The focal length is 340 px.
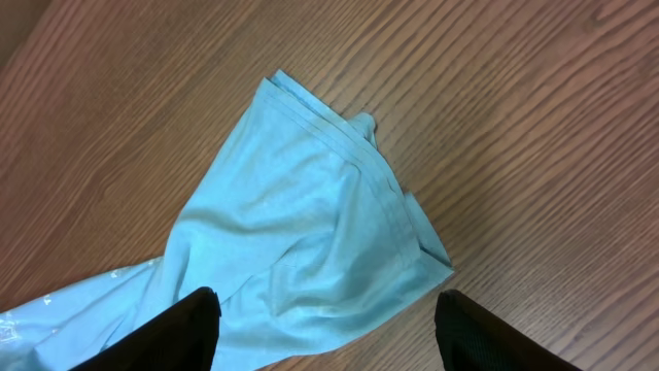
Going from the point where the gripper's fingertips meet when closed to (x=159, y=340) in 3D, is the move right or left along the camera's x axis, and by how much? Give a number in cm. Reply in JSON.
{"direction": "left", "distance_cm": 3.2}

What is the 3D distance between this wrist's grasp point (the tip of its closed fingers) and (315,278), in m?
0.198

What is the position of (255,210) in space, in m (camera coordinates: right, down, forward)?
(-0.063, 0.024, 0.299)

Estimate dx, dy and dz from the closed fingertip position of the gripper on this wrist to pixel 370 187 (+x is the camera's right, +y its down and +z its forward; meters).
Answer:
(0.036, -0.033, 0.185)

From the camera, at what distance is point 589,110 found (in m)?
0.250

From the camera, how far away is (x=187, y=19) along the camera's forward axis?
12.05 inches

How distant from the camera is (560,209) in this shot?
25.6 cm

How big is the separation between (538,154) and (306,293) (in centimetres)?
21.9

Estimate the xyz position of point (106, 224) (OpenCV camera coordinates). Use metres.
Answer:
(-0.219, 0.040, 0.329)

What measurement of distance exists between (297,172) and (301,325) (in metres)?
0.132

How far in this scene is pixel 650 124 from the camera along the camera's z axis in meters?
0.243

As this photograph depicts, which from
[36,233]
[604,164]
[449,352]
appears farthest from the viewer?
[36,233]

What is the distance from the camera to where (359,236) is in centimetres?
28.1

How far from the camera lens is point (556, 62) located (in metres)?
0.252

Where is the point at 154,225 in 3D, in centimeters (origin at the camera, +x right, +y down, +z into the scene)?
(-16.5, 3.9, 31.9)

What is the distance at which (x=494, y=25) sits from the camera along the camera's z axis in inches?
10.21

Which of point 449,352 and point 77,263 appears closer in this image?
point 449,352

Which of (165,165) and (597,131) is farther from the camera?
(165,165)

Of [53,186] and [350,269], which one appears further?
[53,186]

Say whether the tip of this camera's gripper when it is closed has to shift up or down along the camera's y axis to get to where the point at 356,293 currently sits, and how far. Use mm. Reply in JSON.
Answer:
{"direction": "down", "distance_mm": 57}

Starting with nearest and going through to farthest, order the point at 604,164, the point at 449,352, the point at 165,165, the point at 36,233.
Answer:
the point at 449,352, the point at 604,164, the point at 165,165, the point at 36,233

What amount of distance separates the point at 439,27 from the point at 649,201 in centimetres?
20.4

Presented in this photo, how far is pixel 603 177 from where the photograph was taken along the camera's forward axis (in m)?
0.250

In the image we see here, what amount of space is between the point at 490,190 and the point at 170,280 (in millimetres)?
294

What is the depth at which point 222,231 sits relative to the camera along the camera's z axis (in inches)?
11.95

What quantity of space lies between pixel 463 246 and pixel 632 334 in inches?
5.39

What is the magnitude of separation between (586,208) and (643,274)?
0.062m
